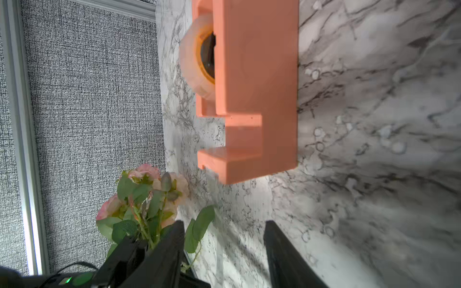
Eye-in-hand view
Query: My fingers vs the tape dispenser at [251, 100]: how far apart, left to right?
Result: 0.6 inches to the right.
Query: How much farther forward along the gripper's axis is the tape dispenser than the fingertips?
[1] 0.3 inches [2] 1.2 inches [3] 0.6 inches [4] 2.3 inches
Result: [2] 1.2 inches
